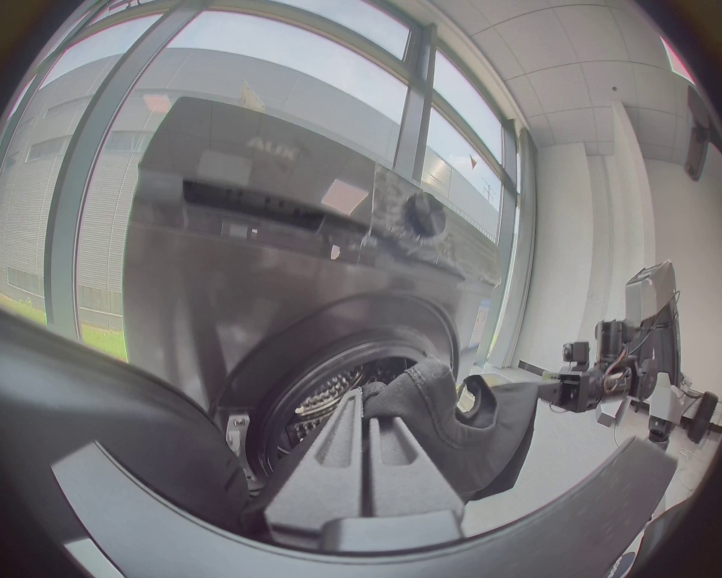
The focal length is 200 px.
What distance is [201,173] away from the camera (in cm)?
10.7

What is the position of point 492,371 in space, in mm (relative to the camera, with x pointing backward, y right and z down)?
(-1746, 1419, 889)

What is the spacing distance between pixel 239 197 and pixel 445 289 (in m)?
0.288

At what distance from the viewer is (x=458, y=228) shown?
291mm

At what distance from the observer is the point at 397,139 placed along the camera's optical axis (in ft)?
3.090

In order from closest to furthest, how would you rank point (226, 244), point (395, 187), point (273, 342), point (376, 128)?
1. point (226, 244)
2. point (273, 342)
3. point (395, 187)
4. point (376, 128)

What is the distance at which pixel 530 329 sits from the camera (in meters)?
1.685

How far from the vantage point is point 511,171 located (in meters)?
1.617

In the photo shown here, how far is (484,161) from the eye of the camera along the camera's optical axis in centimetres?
138.9

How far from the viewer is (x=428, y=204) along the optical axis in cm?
22.7

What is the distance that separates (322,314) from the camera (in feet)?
0.643

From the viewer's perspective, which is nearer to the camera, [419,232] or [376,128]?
[419,232]

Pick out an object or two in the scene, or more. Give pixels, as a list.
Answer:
- garment (451, 409)

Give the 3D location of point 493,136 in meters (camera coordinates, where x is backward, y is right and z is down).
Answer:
(-1.425, 1.366, -1.551)

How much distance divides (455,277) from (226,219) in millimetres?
310

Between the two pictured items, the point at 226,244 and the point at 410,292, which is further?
the point at 410,292

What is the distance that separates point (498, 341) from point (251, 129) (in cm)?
233.9

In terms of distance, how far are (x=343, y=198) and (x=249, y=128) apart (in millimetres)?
108
